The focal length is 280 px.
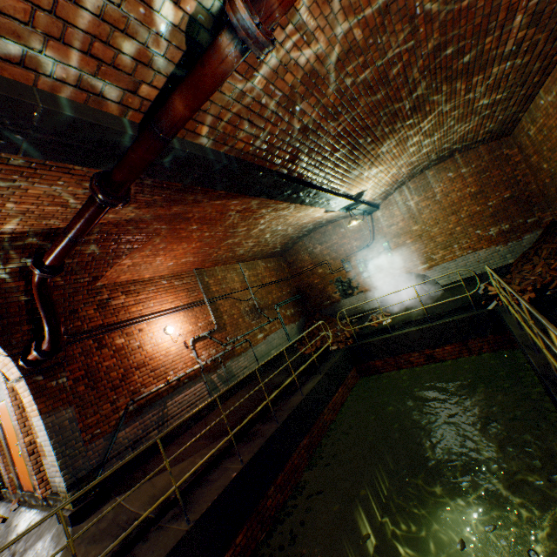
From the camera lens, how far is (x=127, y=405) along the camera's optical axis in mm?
5957

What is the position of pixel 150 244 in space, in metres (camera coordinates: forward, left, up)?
(6.24, 2.86, 0.75)

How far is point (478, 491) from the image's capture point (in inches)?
314

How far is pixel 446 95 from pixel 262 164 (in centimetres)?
382

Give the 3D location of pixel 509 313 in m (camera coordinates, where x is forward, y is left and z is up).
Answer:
(6.77, -5.61, -0.86)

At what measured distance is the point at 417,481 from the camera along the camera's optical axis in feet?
29.7

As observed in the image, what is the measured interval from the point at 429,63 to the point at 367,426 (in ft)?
31.6

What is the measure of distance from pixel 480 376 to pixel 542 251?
4035 millimetres

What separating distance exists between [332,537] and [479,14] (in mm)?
9436

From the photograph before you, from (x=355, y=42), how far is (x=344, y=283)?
32.2ft

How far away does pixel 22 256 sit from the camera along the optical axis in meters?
4.22

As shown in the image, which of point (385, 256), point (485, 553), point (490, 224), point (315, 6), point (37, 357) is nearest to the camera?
point (315, 6)

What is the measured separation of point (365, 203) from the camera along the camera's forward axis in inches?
368

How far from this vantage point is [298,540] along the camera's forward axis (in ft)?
17.8

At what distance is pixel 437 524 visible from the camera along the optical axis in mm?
7715

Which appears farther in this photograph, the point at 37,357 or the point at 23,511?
the point at 23,511

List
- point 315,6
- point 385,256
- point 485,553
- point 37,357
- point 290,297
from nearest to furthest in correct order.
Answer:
1. point 315,6
2. point 37,357
3. point 485,553
4. point 385,256
5. point 290,297

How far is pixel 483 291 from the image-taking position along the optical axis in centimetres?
912

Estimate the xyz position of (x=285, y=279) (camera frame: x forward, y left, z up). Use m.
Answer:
(13.02, -0.35, -0.06)

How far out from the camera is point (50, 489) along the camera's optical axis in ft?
18.5

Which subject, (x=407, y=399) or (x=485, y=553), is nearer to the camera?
(x=485, y=553)

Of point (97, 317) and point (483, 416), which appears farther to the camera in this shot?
point (483, 416)

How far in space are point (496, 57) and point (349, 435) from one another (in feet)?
29.7
